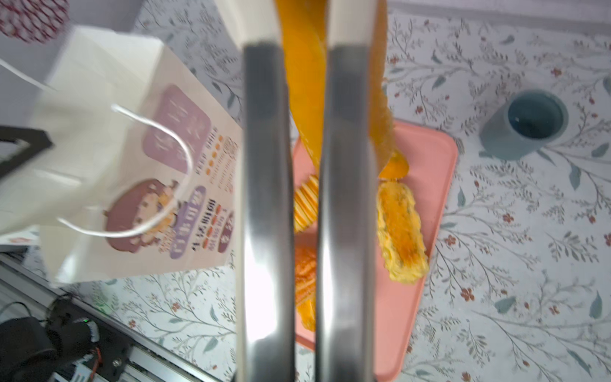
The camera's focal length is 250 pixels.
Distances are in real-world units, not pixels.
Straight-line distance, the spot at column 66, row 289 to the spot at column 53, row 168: 40 cm.
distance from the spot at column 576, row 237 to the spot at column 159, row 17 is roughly 93 cm
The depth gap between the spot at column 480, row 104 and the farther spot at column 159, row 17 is 19 cm.
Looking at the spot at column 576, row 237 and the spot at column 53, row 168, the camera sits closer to the spot at column 53, row 168.
